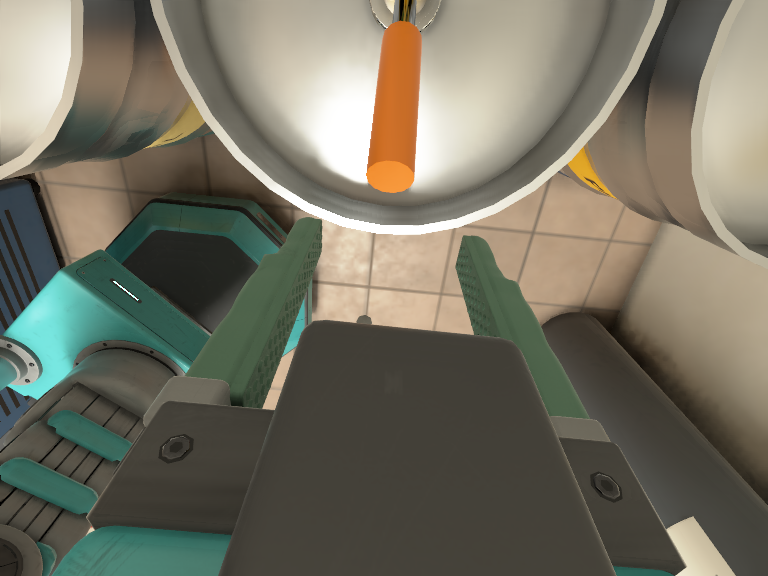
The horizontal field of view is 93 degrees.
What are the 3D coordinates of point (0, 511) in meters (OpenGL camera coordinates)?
(-0.351, -0.205, -0.333)

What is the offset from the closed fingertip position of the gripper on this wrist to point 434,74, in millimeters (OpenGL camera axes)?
(43, 176, -167)

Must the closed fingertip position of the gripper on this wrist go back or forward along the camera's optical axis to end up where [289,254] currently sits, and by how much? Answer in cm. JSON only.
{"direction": "back", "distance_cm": 3.8}

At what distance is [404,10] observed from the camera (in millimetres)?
217

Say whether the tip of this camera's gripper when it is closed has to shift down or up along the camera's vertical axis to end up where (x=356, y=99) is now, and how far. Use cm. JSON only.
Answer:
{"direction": "up", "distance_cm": 15.9}

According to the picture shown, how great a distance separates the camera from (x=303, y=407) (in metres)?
0.038

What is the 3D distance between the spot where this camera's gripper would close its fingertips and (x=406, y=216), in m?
0.223

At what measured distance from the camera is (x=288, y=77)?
0.345 meters

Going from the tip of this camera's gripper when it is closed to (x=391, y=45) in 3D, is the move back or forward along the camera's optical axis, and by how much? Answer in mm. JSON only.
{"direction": "forward", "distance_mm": 33}

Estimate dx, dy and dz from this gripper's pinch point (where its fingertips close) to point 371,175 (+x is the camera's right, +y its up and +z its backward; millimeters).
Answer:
(-9, 35, -11)

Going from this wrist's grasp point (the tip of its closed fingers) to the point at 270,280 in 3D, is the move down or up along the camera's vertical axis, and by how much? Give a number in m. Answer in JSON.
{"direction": "down", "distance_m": 0.018}

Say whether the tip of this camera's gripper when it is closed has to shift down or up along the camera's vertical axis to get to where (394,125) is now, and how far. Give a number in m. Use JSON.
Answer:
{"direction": "up", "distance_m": 0.058}

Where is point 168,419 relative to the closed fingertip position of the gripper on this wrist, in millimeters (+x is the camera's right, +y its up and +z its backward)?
(-38, -42, 108)

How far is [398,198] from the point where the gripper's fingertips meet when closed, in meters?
0.255

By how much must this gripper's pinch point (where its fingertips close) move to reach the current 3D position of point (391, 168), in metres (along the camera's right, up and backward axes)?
(0.000, 0.036, -0.005)

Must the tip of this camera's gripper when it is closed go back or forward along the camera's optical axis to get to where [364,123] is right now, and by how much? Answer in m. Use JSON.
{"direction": "forward", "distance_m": 0.191}

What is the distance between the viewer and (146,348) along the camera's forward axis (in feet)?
1.728

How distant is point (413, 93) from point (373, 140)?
0.121ft

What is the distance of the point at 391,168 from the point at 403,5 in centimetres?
12.3

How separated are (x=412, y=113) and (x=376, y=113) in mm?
18
